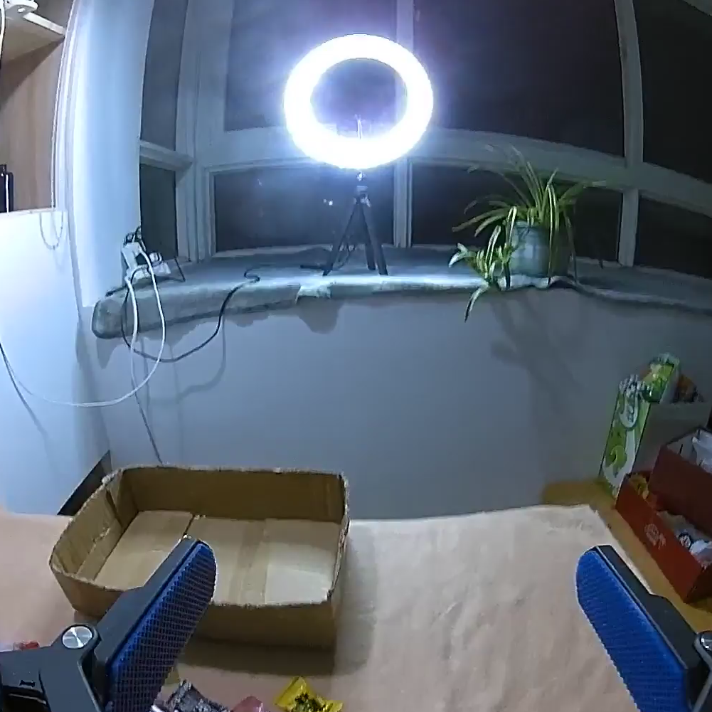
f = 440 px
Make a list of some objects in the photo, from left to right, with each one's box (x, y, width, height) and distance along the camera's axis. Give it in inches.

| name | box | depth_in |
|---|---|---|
| cardboard box | [51, 467, 298, 181] | 16.3 |
| white power strip | [122, 242, 49, 41] | 32.4 |
| ring light | [284, 34, 150, 137] | 26.3 |
| green potted plant | [450, 225, 63, 96] | 25.8 |
| green potted plant | [454, 151, 134, 126] | 26.6 |

